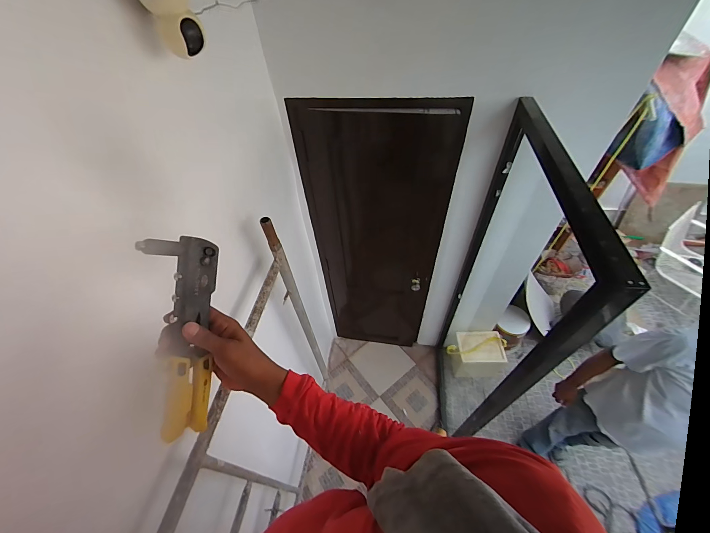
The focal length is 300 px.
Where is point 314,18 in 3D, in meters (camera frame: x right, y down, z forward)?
(-0.145, -0.896, 1.081)

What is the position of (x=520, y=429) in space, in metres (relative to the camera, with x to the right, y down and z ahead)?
(1.278, 1.258, 2.307)

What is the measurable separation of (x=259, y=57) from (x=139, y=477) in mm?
1320

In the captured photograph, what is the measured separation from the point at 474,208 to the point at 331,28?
1.00 m

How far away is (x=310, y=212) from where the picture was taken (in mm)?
1657

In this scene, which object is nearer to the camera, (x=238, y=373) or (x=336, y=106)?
(x=238, y=373)

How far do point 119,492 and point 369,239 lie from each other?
1.88 meters

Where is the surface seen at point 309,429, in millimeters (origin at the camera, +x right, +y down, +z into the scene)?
(-63, 227, 418)

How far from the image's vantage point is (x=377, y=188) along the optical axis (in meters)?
2.01

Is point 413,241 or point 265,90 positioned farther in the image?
point 413,241

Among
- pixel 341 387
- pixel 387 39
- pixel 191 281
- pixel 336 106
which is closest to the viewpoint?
pixel 191 281

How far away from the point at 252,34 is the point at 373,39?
43.3 cm

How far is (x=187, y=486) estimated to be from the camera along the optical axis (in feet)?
2.17

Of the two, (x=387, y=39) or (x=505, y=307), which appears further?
(x=505, y=307)

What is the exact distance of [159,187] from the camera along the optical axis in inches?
29.27

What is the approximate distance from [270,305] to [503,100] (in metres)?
1.25

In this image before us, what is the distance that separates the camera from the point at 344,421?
424 mm

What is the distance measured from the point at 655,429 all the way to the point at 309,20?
2.06m

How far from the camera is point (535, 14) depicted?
93.4cm

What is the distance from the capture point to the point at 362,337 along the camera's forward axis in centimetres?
285.6

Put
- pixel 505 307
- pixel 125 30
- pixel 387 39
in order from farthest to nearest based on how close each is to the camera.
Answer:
pixel 505 307, pixel 387 39, pixel 125 30

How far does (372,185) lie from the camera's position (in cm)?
204.6

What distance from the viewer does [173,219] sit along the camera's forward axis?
0.79m
